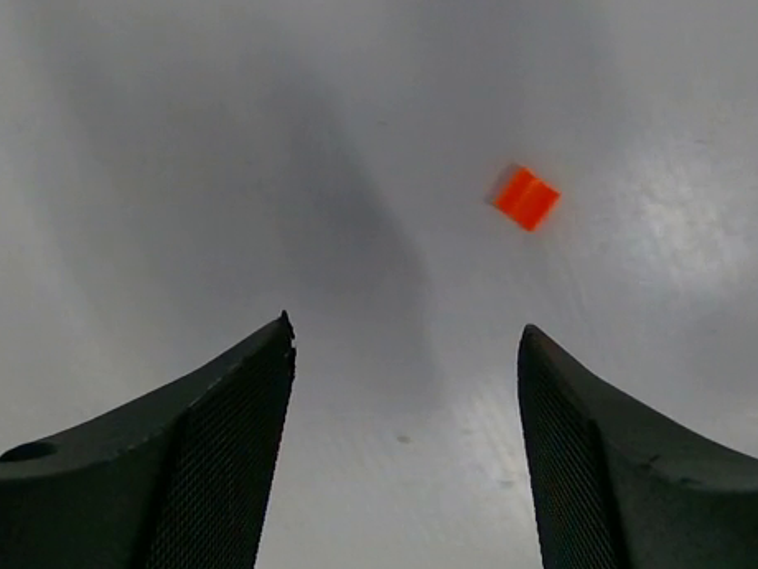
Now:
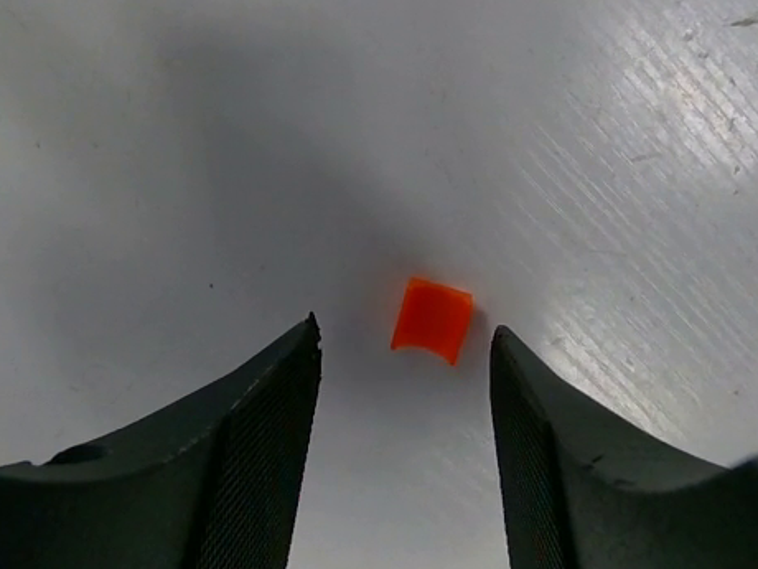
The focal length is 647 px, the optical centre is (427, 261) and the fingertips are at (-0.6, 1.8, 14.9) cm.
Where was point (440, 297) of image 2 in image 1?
[533, 179]
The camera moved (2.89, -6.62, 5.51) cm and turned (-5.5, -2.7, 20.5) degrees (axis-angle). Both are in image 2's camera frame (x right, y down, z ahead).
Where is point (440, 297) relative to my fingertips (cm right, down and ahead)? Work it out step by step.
Same point in image 1: (533, 179)
Lens distortion: small
With the camera's turn undone = (533, 179) rotated by (5.5, 2.7, -20.5) degrees = (519, 77)
Shift in y = 77 - 297 = -220 px
Pixels from centre = 77 - 261 = -184 px
Depth = (focal length * move down - pixels from centre * move ahead) / shift = (647 * (-6.62) - (-184) * 5.51) / (-220) = (-4283.14 - (-1013.84)) / (-220) = -3269.3 / (-220) = 14.9 cm
Right of the camera = (x - centre x) * depth / focal length = (440 - 427) * 14.9 / 647 = 0.3 cm
Down from the camera = (y - centre y) * depth / focal length = (297 - 261) * 14.9 / 647 = 0.8 cm
Offset = (right, down, depth) - fingertips = (0.3, 0.8, 14.9) - (-0.6, 1.8, 14.9) = (0.9, -1.0, 0.0) cm
Between the fingers? maybe
